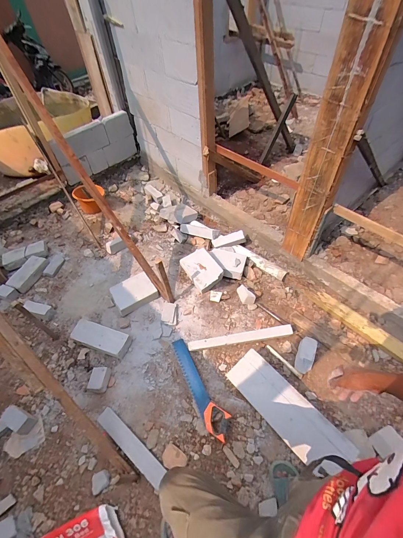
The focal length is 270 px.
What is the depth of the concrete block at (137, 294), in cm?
176.7
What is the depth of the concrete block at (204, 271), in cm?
186.1
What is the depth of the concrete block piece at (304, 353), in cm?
148.7
